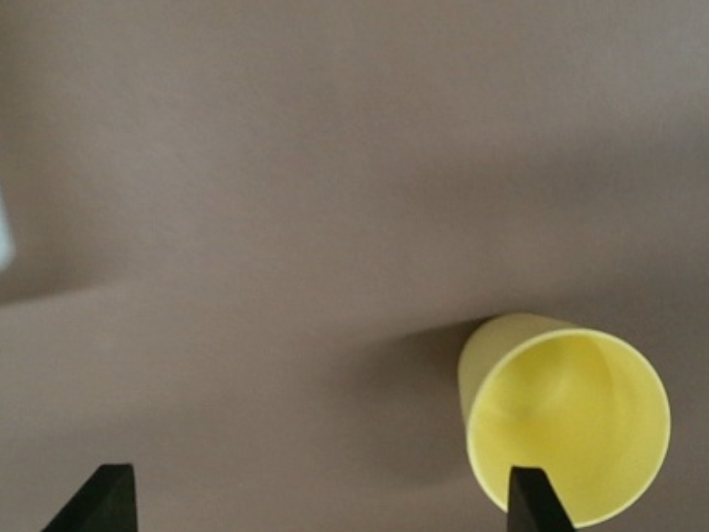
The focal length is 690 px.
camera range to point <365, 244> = 0.325 m
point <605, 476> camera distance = 0.273 m
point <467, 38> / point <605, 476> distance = 0.199 m
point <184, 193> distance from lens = 0.322 m
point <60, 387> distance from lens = 0.333 m
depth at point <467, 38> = 0.313 m
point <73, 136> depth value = 0.318 m
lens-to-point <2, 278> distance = 0.327 m
